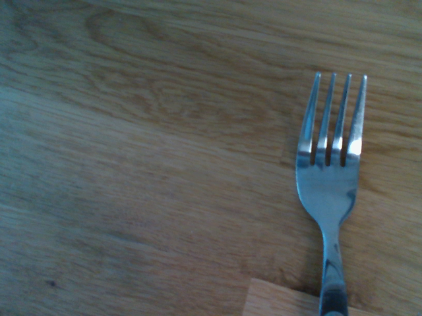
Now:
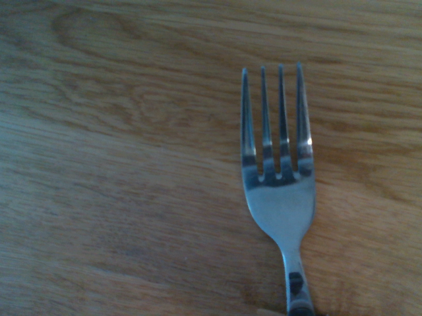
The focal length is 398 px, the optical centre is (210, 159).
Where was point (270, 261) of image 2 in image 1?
[264, 237]
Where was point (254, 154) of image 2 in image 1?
moved
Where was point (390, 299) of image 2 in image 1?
[365, 275]
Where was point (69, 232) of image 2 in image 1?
[91, 204]
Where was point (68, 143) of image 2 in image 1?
[94, 127]
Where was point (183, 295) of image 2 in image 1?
[188, 263]
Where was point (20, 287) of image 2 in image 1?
[46, 249]
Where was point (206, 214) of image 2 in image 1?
[211, 194]
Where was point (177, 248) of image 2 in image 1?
[184, 222]
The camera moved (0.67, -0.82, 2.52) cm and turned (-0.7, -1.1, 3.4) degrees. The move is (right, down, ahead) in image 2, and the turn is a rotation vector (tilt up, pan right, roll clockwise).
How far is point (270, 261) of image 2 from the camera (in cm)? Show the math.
Match in image 1: (264, 237)
Lens distortion: small
With the camera's turn undone = (264, 237) rotated by (0.7, 1.1, -3.4) degrees = (276, 229)
Shift in y = 229 - 261 = -32 px
Pixels from centre = 229 - 159 = 70 px
Depth = (focal length * move down - pixels from centre * move ahead) / shift = (398 * (-0.82) - 70 * 2.52) / (-32) = (-326.36 - 176.4) / (-32) = -502.76 / (-32) = 15.7 cm
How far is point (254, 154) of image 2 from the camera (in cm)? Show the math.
Match in image 1: it moved, so can't triangulate
Depth ≈ 16.6 cm
